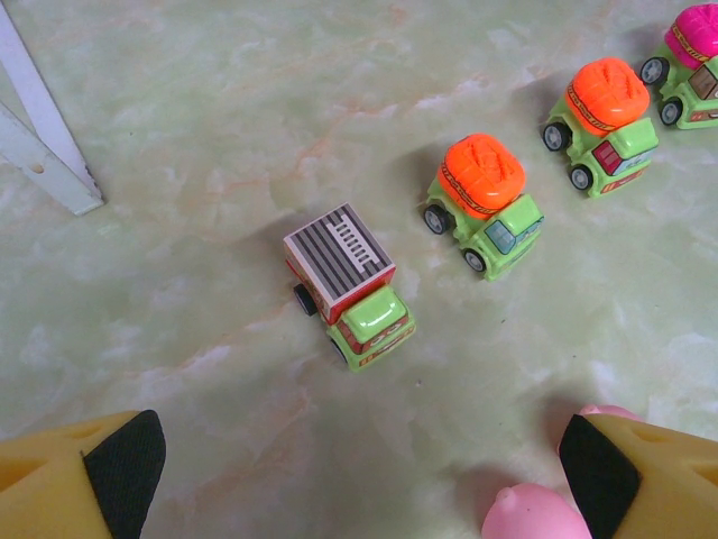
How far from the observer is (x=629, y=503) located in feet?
0.24

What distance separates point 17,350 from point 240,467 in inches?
3.70

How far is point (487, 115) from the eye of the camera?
21.1cm

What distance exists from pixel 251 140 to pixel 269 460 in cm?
13.3

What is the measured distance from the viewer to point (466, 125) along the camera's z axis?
0.683ft

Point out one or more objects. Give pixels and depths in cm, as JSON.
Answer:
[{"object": "striped car", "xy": [348, 286], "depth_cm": 14.0}]

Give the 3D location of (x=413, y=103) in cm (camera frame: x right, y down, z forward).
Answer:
(2.6, -7.9, 21.0)

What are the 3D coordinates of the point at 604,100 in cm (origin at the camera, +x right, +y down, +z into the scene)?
(9.8, -6.8, 17.5)

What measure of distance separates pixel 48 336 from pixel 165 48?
0.14 metres

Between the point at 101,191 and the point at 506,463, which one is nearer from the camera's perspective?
the point at 506,463

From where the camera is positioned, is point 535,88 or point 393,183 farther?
point 535,88

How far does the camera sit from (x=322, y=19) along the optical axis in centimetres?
22.4

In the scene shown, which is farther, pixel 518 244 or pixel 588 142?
pixel 588 142

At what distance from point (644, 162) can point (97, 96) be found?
24.6 cm

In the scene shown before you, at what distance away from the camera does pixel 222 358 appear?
0.17 m

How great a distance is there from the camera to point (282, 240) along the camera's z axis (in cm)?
18.3

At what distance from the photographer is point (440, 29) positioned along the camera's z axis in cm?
22.7

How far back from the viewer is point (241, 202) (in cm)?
18.7
